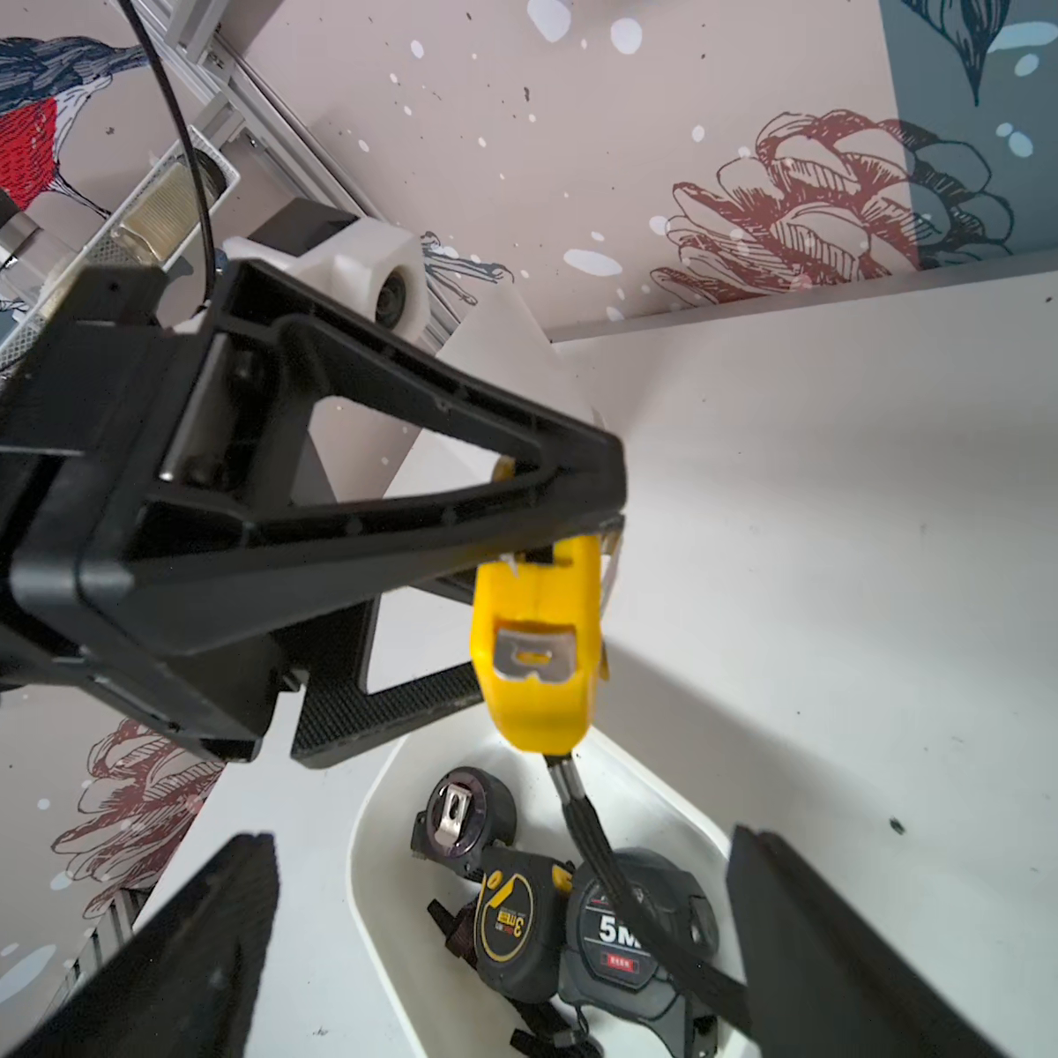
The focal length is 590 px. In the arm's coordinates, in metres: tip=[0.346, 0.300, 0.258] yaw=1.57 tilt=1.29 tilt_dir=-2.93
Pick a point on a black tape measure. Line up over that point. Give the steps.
Black tape measure: at (615, 979)
Going straight down, the gripper lands at: (854, 1023)
Gap right in the picture ≈ -0.086 m
Gap up in the picture ≈ 0.016 m
Picture right, in the arm's axes = (cos(yaw), sin(yaw)) = (cos(1.57), sin(1.57)) = (0.001, 1.000)
Picture up, in the arm's axes = (-sin(yaw), cos(yaw)) = (-1.000, 0.001)
Move = gap right * picture right + gap up * picture up = -0.086 * (0.001, 1.000) + 0.016 * (-1.000, 0.001) = (-0.016, -0.086) m
Goal = tip + move = (0.346, 0.300) + (-0.016, -0.086) = (0.330, 0.214) m
Length of the move = sqrt((-0.016)^2 + (-0.086)^2) = 0.087 m
Lined up already (within 0.02 m)? 0.087 >= 0.02, so no
